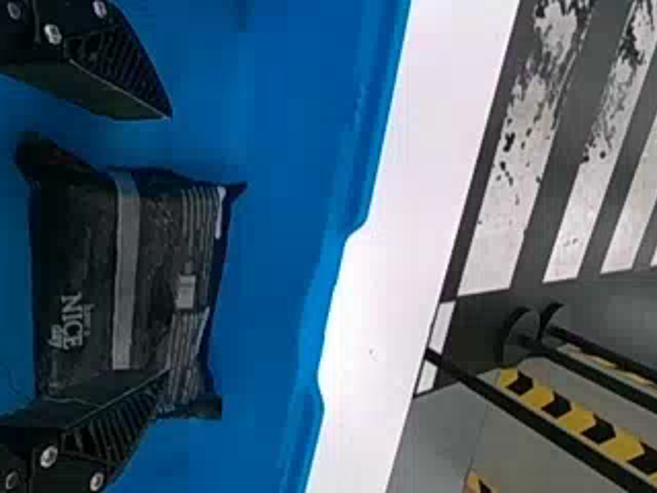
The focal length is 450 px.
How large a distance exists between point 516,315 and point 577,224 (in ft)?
1.964

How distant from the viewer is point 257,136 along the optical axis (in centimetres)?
20.7

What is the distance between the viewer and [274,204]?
203 millimetres

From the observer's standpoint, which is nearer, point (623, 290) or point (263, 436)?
point (263, 436)

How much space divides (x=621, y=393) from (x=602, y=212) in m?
1.053

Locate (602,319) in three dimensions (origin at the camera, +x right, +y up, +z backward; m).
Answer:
(1.907, -0.508, -3.071)

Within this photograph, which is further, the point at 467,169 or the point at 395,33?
the point at 467,169

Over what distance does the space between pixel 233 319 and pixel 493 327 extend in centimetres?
210.1

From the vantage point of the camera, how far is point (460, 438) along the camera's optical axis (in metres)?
2.263

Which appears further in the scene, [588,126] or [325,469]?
[588,126]

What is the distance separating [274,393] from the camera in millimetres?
214

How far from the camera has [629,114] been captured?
2271 mm

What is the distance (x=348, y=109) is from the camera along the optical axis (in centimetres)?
17.2

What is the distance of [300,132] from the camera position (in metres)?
0.188

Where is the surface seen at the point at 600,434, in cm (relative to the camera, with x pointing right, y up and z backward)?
(119.5, -82.7, -193.6)

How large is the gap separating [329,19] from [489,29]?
181 mm

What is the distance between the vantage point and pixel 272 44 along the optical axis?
7.66 inches

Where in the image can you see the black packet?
(140, 292)
